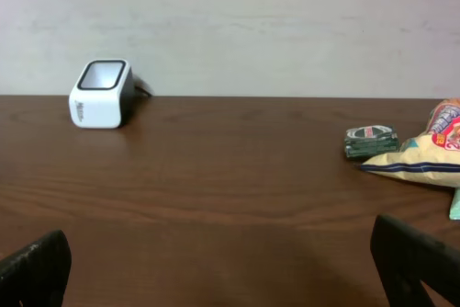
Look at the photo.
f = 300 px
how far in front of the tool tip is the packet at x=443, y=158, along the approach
0.210 m
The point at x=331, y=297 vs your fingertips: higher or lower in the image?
Lower
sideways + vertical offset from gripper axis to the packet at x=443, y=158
Right by 0.248 m, then down by 0.078 m
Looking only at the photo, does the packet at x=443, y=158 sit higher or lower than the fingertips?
Higher
